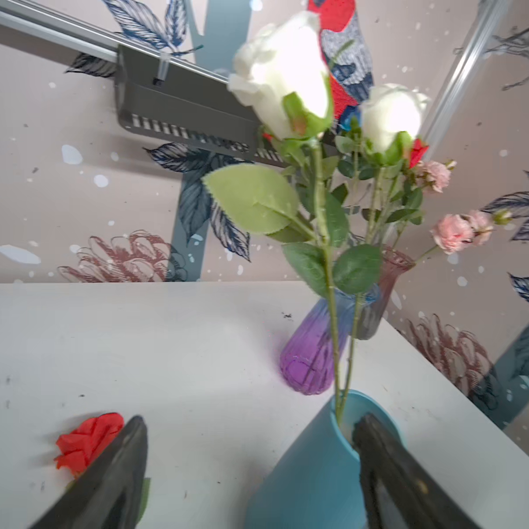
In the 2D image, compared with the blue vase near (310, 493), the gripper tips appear higher.
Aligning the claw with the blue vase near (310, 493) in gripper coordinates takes 2.1 in right and 7.9 in down.
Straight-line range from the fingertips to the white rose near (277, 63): 6.0 in.
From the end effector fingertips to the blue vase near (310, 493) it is 8.8 in.
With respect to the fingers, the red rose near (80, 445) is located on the left.
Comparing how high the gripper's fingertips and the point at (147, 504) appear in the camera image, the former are higher.
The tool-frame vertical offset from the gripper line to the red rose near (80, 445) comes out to 9.5 in down.
